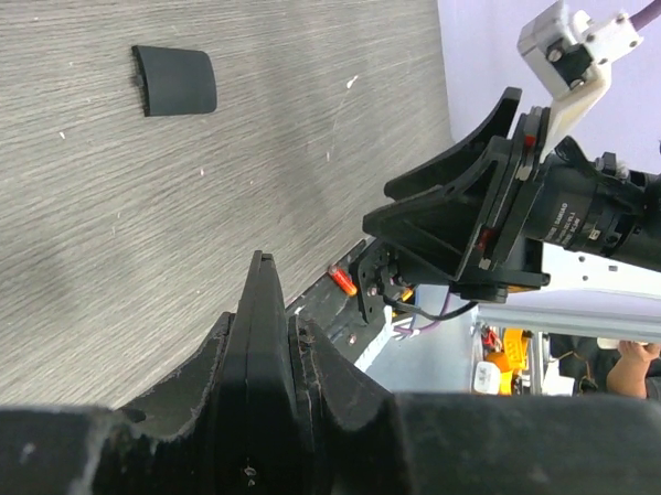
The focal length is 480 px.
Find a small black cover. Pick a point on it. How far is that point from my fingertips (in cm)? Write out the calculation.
Where the fingertips would meet: at (268, 324), depth ≈ 14.9 cm
Small black cover: at (177, 72), depth ≈ 28.3 cm
Forward = object depth - fingertip depth = 28.3 - 14.9 = 13.4 cm
Right of the fingertips ≈ -5.8 cm
Down from the fingertips ≈ -13.4 cm
Straight-line distance = √(forward² + right² + down²) = √(13.4² + (-5.8)² + (-13.4)²) = 19.8 cm
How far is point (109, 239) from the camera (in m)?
0.259
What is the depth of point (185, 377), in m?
0.093
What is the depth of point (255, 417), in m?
0.079
